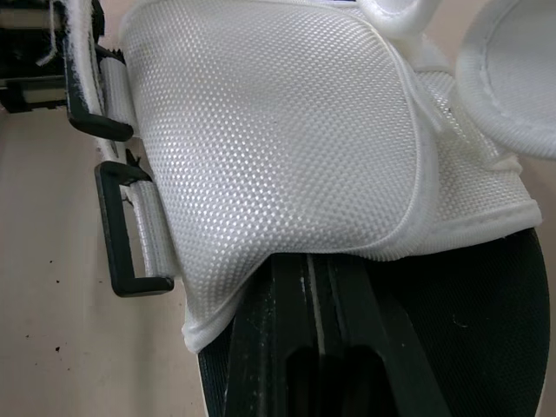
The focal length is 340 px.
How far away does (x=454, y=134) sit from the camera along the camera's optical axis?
3.45 inches

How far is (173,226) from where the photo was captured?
78 millimetres

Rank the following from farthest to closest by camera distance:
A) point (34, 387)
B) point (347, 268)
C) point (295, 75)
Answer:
point (34, 387)
point (295, 75)
point (347, 268)

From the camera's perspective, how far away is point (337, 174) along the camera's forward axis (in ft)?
0.235

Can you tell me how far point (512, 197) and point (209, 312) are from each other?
83 millimetres

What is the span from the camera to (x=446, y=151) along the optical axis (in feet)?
0.282

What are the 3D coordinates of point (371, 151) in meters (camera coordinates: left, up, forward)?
(-0.021, 0.013, 0.076)

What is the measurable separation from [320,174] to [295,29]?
0.151 feet

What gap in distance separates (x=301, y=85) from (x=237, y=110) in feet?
0.056

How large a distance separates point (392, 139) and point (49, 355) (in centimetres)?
13.1

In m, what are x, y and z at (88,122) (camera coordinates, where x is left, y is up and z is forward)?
(0.047, 0.021, 0.083)

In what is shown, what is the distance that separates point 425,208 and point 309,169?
1.09 inches

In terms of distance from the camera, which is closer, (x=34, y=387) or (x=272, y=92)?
(x=272, y=92)

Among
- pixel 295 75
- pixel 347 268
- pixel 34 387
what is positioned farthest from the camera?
pixel 34 387

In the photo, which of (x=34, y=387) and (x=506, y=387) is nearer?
(x=506, y=387)

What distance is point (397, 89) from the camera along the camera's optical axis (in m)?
0.088

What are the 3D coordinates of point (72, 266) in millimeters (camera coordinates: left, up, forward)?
(81, -23, 134)

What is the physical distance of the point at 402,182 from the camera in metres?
0.075

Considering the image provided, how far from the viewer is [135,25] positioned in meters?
0.096

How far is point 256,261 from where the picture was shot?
66mm

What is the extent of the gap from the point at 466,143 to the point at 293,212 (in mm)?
54

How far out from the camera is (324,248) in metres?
0.066
